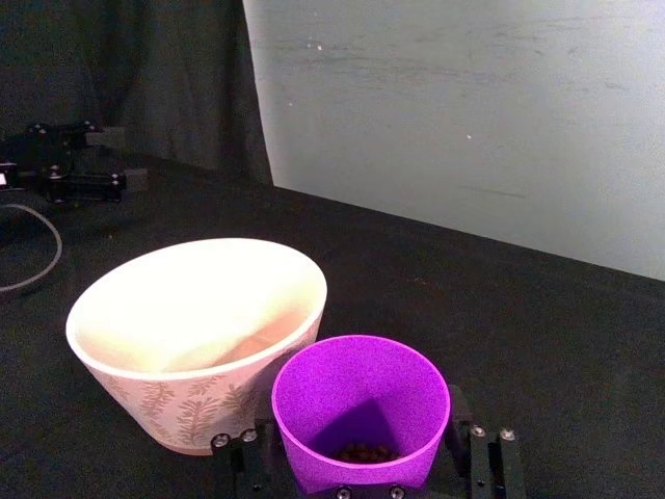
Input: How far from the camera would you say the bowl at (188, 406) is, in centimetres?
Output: 17.4 cm
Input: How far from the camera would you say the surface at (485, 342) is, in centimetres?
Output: 29.8 cm
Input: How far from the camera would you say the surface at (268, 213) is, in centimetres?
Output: 52.1 cm
